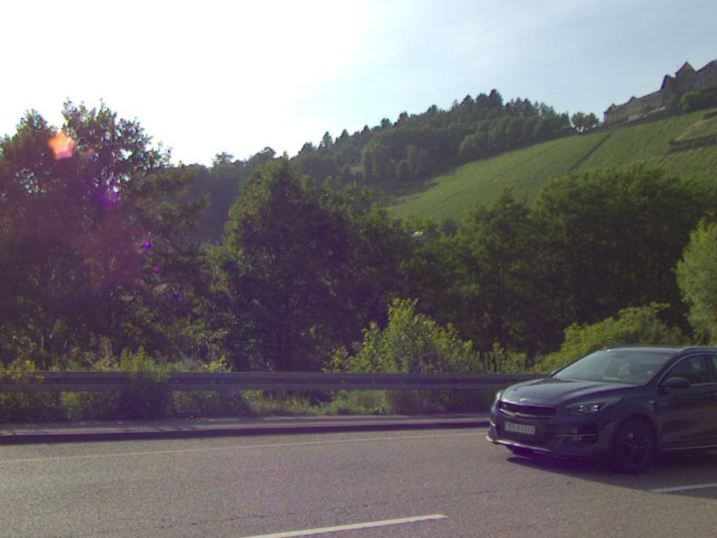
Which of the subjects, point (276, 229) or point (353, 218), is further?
point (353, 218)

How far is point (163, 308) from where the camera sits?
30918 millimetres

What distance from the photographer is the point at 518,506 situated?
276 inches

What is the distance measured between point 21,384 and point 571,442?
798 cm

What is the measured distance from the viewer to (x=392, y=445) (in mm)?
10387

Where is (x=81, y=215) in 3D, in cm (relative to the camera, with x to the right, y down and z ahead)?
(-1055, -205, 2867)

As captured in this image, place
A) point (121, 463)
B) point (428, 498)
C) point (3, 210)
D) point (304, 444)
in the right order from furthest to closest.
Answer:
point (3, 210), point (304, 444), point (121, 463), point (428, 498)

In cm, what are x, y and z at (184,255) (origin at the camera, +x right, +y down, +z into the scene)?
(-725, -56, 3207)

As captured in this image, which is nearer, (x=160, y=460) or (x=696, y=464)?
(x=160, y=460)

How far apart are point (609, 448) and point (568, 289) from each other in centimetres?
5218

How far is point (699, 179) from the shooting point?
7674cm

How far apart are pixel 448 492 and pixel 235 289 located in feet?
113

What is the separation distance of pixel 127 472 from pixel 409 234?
3634 cm

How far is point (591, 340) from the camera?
25646mm

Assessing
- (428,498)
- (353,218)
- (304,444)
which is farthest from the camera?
(353,218)

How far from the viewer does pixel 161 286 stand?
120ft

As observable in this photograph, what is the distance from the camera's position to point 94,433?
9976 mm

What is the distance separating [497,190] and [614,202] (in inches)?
323

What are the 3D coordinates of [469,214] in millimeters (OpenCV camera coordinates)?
(8216, -3875, 63074)

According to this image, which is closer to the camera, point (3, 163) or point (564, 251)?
point (3, 163)

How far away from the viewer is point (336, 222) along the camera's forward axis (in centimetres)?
3773

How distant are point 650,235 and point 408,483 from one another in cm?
6096

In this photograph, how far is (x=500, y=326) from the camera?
59060 mm
